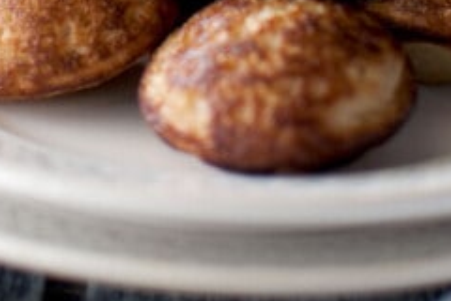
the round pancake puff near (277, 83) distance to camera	36 centimeters
